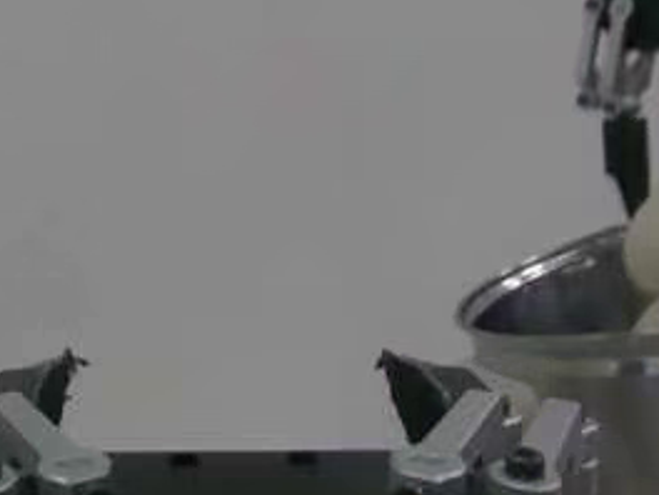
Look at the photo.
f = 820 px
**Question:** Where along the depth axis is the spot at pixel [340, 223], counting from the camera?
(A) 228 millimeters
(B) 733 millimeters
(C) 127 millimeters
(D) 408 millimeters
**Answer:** B

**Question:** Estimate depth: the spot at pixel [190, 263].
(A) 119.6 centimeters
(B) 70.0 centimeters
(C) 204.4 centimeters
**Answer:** B

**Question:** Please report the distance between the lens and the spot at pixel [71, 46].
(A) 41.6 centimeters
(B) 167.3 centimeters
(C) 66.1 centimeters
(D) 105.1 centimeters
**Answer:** C

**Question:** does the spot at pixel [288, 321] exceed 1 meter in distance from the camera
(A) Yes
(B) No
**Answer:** B

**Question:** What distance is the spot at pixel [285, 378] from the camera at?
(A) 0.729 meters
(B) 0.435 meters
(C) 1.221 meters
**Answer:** A

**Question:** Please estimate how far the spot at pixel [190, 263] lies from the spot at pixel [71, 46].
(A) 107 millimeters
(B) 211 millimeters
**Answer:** B

